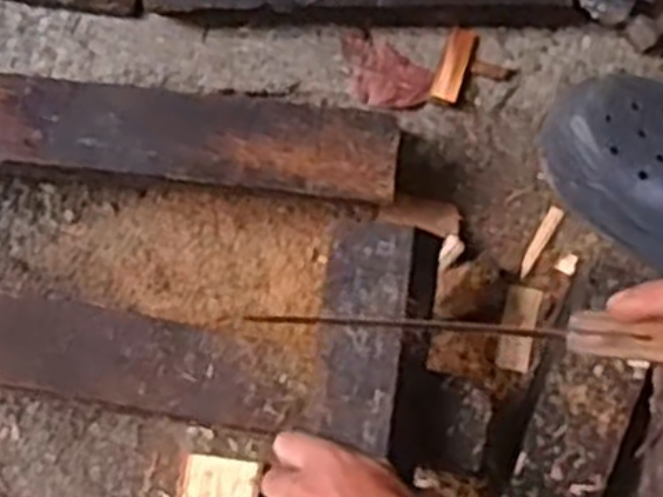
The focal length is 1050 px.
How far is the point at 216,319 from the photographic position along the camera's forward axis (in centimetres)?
75.8

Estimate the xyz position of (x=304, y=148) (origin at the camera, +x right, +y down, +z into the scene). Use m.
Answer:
(-0.018, -0.066, 0.690)

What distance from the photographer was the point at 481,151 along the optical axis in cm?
78.8

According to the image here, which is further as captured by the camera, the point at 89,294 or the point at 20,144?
the point at 89,294

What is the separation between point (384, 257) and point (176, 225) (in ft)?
0.695

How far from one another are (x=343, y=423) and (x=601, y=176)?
26.4cm

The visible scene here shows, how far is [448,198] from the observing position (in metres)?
0.782

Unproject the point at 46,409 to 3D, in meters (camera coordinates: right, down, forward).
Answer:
(-0.209, 0.118, 0.771)

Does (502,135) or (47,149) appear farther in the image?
(502,135)

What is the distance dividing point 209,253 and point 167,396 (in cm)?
13.4

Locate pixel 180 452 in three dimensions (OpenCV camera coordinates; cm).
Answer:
(-10.8, 14.5, 75.1)

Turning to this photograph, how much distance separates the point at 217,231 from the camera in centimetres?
77.1

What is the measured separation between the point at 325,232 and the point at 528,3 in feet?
0.729

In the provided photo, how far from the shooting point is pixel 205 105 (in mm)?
689

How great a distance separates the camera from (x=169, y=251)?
772 millimetres

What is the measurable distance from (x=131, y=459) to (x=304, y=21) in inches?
13.68

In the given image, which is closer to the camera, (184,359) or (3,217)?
(184,359)

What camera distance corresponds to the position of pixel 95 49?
795 mm

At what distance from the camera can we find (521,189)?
78.5 cm

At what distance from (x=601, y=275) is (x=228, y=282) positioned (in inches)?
10.36

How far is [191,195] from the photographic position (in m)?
0.783
